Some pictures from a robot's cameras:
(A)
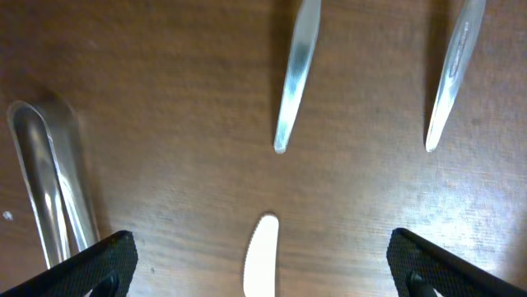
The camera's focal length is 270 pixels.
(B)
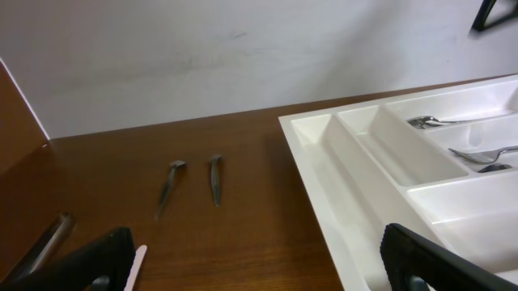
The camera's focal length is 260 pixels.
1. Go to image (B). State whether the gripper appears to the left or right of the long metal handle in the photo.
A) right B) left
A) right
